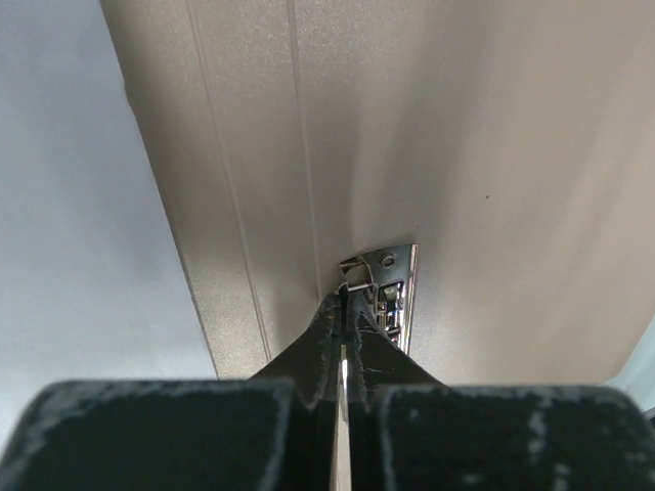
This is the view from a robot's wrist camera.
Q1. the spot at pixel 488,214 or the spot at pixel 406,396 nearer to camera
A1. It's the spot at pixel 406,396.

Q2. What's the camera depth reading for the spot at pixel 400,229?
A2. I'd estimate 14.6 cm.

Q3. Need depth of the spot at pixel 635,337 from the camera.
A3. Roughly 29.5 cm from the viewpoint.

